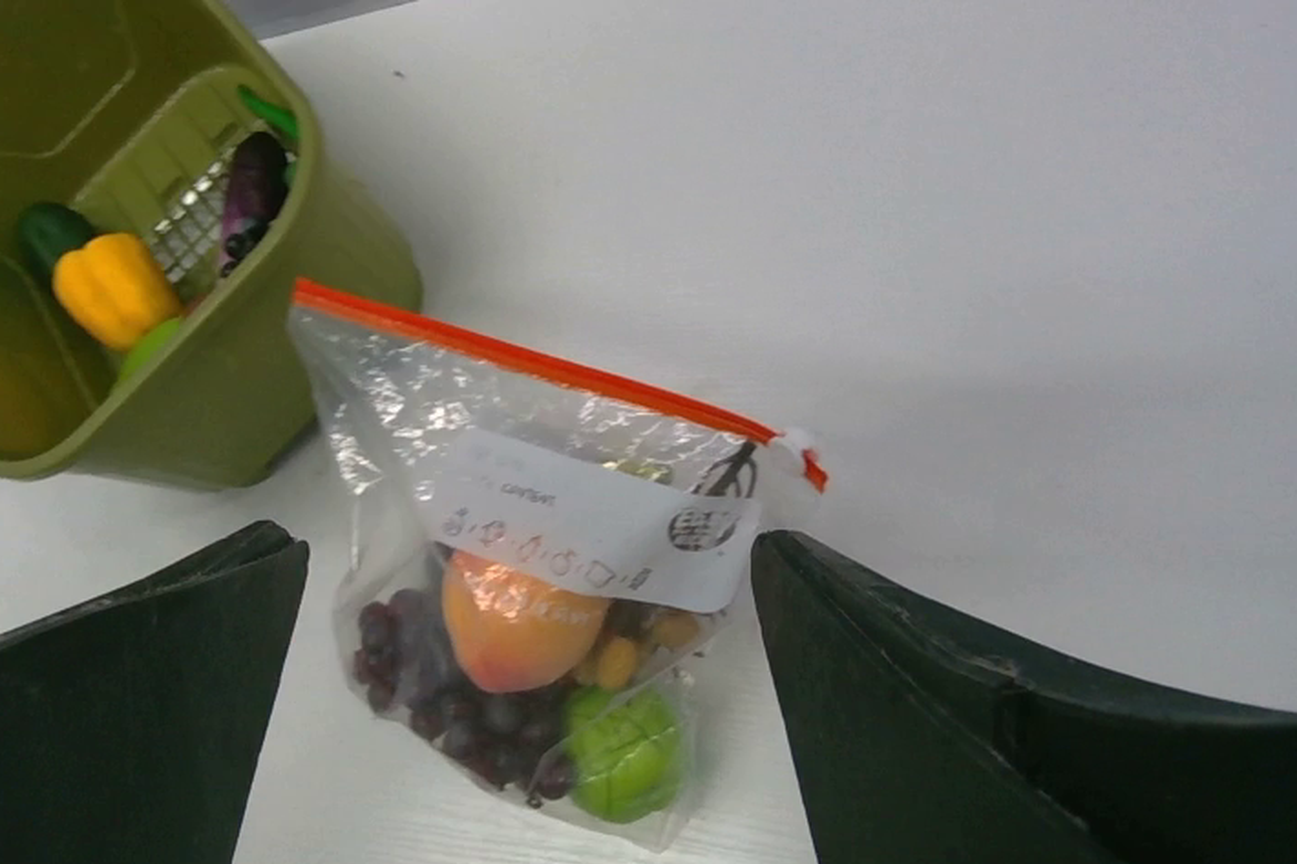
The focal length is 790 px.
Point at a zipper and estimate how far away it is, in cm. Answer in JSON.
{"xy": [375, 315], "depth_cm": 36.3}
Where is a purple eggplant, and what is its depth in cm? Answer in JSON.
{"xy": [256, 174], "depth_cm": 56.8}
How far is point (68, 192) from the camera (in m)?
0.675
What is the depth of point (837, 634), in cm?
10.7
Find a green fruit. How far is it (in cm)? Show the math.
Position in the image: (622, 744)
Edge pixels: (570, 755), (682, 755)
Size in the image = 682 - 570 = 112 px
Real size: about 5.4 cm
Distance = focal length * real size / size in the image = 790 * 5.4 / 112 = 38.1 cm
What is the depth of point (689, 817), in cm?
41.6
